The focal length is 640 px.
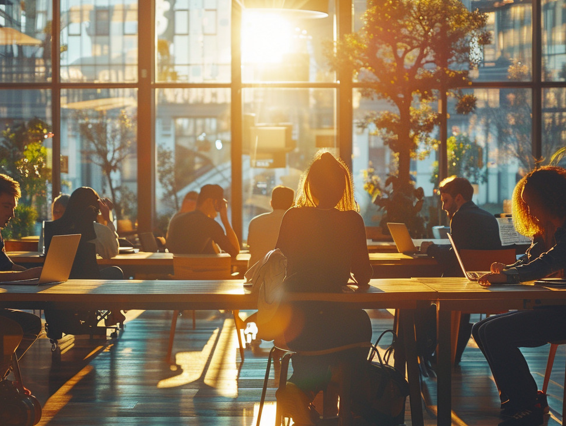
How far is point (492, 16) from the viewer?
349 inches

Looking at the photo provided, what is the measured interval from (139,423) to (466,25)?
5.95 meters

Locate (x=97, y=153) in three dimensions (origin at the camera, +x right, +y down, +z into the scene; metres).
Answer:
(-2.59, -0.83, 8.83)

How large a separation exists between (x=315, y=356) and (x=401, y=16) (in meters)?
5.46

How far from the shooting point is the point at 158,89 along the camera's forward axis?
29.0ft

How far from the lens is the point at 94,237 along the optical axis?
4.44 m

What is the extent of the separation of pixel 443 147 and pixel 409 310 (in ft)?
19.6

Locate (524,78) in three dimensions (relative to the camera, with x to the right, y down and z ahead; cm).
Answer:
(331, -185, 880)

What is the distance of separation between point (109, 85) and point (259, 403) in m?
6.20

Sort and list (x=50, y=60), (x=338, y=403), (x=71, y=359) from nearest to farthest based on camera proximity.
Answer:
(x=338, y=403)
(x=71, y=359)
(x=50, y=60)

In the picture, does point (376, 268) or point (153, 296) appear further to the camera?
point (376, 268)

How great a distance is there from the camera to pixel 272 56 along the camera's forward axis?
8877 mm

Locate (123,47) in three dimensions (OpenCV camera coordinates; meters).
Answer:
(-2.22, -2.30, 8.78)

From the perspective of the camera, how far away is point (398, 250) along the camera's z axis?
202 inches

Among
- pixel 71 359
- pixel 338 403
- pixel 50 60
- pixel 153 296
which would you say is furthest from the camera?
pixel 50 60

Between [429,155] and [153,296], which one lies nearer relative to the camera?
[153,296]

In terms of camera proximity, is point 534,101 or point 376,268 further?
point 534,101

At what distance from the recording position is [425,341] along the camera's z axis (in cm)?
445

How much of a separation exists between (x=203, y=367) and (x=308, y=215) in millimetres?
2043

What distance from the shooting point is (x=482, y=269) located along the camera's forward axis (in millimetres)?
4141

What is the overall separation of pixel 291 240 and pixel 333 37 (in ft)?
21.4

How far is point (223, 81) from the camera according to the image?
8.82m

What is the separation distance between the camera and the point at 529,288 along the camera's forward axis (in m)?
3.02
